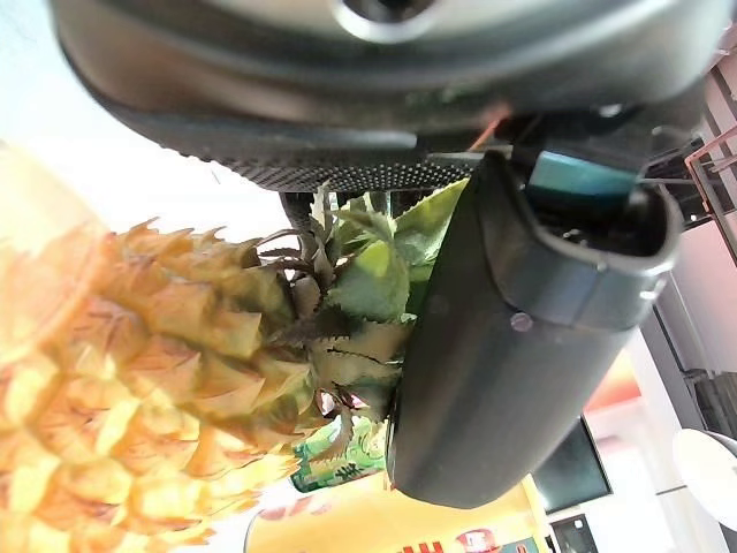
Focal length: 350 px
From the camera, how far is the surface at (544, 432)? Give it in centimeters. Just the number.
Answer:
6.8
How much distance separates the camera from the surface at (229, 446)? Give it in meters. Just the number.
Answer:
0.086
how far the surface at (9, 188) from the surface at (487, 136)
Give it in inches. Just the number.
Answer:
3.5
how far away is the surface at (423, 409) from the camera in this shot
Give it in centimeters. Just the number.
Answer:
7.4
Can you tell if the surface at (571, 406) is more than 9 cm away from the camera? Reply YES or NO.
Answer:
NO
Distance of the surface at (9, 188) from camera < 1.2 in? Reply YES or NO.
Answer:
NO
